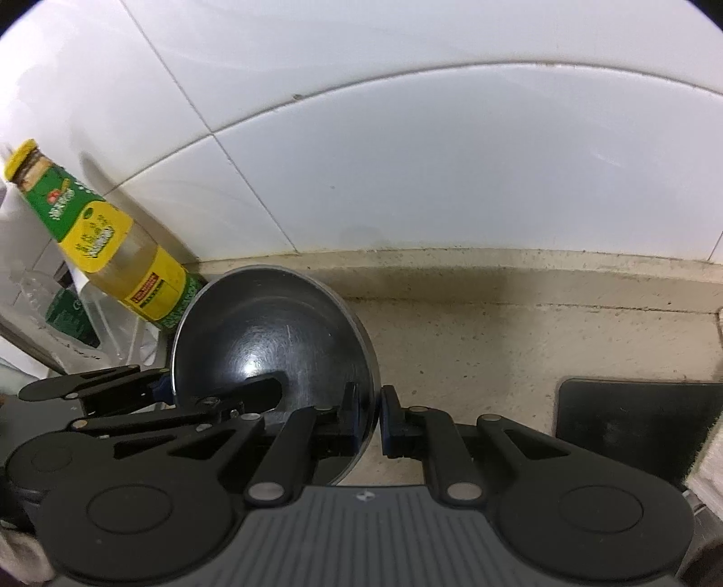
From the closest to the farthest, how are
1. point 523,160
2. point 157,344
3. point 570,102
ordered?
1. point 570,102
2. point 523,160
3. point 157,344

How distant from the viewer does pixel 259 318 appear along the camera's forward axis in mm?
157

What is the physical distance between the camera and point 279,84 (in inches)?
5.48

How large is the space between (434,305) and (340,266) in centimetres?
7.6

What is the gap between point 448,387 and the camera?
215 millimetres

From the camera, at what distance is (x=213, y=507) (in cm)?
4.9

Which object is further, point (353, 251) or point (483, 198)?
point (353, 251)

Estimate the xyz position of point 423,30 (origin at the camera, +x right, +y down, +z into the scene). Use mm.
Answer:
(24, -118, 101)

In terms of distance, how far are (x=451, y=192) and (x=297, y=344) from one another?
0.119 metres

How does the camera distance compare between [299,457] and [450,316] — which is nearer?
[299,457]

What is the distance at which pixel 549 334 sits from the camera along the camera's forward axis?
0.678 feet

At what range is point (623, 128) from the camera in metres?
0.106

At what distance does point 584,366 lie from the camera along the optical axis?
186 millimetres

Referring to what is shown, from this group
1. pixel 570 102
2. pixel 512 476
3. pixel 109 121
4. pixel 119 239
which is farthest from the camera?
pixel 119 239

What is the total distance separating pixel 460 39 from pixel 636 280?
0.178 metres

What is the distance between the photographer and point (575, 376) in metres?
0.185

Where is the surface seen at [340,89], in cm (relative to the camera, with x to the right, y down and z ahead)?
(-1.2, -10.9, 13.8)

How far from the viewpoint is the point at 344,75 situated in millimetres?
130

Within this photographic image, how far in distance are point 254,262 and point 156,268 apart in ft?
0.301

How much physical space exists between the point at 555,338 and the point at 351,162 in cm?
17.4

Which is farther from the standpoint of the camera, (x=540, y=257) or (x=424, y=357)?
(x=424, y=357)

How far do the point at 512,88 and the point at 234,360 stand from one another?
0.609ft

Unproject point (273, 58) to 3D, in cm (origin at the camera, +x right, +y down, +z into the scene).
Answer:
(-4.5, -12.5, 12.6)
